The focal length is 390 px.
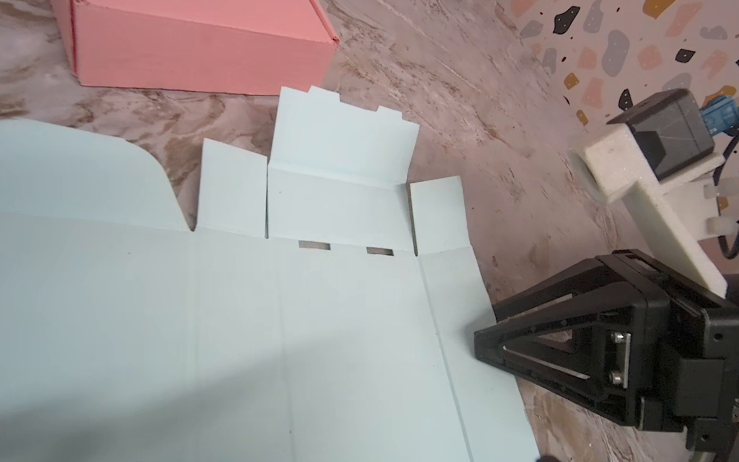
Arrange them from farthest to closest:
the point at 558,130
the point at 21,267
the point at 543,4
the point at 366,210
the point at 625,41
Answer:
the point at 543,4
the point at 625,41
the point at 558,130
the point at 366,210
the point at 21,267

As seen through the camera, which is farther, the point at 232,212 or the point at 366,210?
the point at 366,210

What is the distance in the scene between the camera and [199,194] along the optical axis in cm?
19.9

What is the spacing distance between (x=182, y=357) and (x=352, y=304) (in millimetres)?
92

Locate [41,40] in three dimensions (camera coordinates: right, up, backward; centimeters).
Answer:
(-16.7, 9.0, -19.3)

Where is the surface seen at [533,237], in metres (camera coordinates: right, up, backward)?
(0.149, -0.008, -0.372)

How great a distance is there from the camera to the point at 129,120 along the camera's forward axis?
0.198 metres

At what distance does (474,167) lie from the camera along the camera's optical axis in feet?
1.233

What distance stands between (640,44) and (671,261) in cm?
56.6

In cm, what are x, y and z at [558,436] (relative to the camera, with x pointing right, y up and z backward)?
(12.5, -12.9, -26.0)

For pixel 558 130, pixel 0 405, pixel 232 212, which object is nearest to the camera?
pixel 0 405

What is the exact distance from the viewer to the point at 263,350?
6.93 inches

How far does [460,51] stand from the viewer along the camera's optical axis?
1.632ft

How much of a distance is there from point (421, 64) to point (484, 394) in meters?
0.317

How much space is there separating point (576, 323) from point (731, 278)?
0.084m

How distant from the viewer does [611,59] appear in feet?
2.173

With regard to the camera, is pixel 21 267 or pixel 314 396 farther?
pixel 314 396

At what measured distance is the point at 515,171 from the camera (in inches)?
16.53

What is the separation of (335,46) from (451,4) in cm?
37.1

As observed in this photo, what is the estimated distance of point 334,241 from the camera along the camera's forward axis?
9.12 inches

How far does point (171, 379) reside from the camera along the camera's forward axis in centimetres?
14.9

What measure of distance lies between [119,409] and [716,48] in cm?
77.0

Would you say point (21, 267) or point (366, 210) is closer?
point (21, 267)
